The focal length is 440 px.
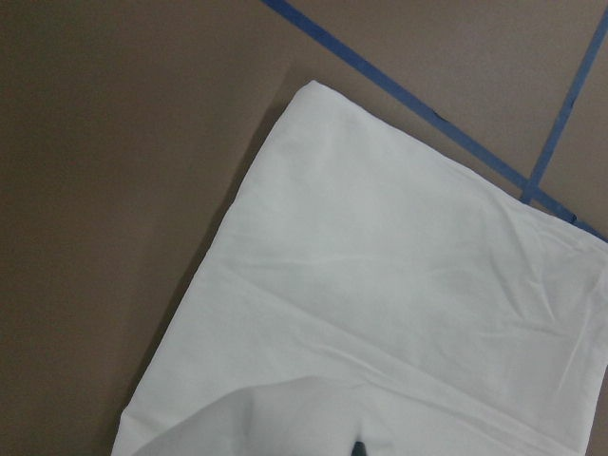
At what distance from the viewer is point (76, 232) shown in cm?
25.8

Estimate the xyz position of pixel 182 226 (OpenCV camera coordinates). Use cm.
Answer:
(-7.6, -0.3, 27.6)

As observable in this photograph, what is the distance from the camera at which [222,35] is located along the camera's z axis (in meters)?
0.29

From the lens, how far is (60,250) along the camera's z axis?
256 mm

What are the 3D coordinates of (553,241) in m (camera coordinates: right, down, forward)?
(0.197, 0.009, 0.350)

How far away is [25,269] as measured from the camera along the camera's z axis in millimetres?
250

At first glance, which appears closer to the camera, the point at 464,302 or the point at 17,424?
the point at 17,424

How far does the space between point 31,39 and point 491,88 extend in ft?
1.03

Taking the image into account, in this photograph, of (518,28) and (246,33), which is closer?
(246,33)

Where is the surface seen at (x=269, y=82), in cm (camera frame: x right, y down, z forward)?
(-2.3, -9.9, 29.5)

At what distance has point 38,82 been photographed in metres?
0.25

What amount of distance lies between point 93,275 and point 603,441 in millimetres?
421

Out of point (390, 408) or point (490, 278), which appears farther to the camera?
point (490, 278)

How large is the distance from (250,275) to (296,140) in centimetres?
9.2

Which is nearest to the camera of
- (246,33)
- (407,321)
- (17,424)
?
(17,424)

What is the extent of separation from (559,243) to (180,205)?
291mm

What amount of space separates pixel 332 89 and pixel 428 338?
19.2 cm

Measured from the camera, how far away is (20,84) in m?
0.25

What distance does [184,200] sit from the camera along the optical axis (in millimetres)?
276

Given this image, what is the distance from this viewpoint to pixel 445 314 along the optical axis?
327mm

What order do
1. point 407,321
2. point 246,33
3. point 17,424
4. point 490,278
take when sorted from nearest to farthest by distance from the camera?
point 17,424, point 246,33, point 407,321, point 490,278

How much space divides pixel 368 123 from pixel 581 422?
300mm

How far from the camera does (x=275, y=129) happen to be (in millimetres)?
284
